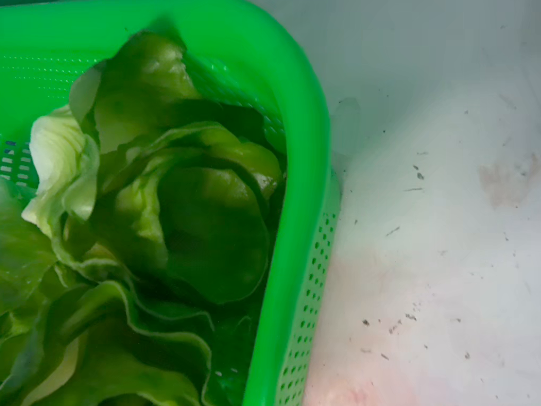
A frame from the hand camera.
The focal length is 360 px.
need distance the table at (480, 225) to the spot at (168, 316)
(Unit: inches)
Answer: 6.0 inches
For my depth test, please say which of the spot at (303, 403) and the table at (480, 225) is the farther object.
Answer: the spot at (303, 403)
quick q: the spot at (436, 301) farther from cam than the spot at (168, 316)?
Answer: yes
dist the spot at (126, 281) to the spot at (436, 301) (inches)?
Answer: 5.8 inches
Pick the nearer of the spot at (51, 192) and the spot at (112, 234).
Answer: the spot at (112, 234)
